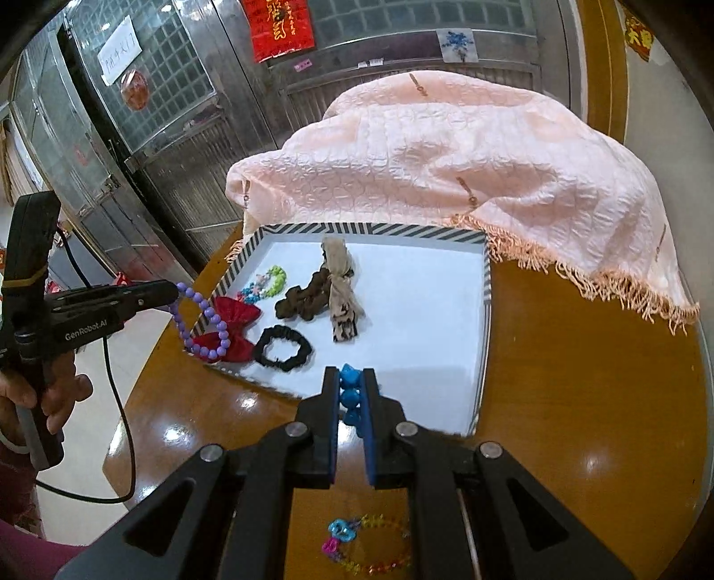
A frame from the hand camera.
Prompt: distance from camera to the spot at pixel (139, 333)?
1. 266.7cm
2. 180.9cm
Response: 2

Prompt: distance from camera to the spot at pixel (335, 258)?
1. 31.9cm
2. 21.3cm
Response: 1

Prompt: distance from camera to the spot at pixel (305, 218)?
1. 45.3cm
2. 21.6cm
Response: 1

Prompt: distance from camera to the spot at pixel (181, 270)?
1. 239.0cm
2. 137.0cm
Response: 2

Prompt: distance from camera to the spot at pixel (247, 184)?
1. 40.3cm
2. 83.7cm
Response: 1

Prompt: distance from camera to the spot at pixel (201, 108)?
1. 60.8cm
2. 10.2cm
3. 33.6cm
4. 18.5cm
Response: 1

